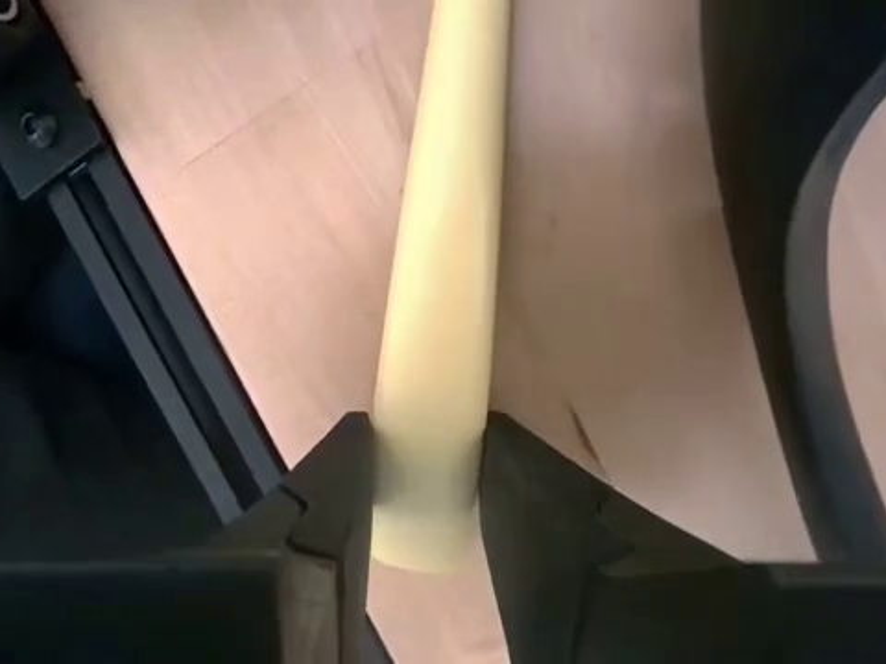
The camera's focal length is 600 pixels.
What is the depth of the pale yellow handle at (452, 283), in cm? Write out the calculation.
True size: about 1.6 cm
Edge pixels: (391, 278), (492, 287)
Size in the image = sqrt((492 - 391)^2 + (287 - 278)^2) = 101 px
Distance = focal length * true size / size in the image = 600 * 1.6 / 101 = 9.5 cm
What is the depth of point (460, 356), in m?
0.093
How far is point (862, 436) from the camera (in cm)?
8.7
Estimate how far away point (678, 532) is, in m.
0.065
